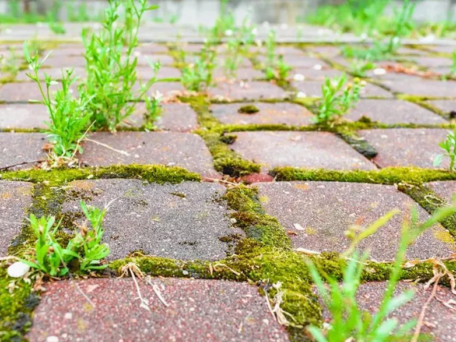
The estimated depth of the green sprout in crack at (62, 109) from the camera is 55.2 centimetres.
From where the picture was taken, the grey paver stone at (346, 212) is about 50.0 centimetres away.
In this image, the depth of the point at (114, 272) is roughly 40.8 centimetres.
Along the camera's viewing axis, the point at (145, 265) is 41.4 centimetres out.
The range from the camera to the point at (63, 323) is 36.6 centimetres.
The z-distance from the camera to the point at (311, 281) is 40.9 centimetres.
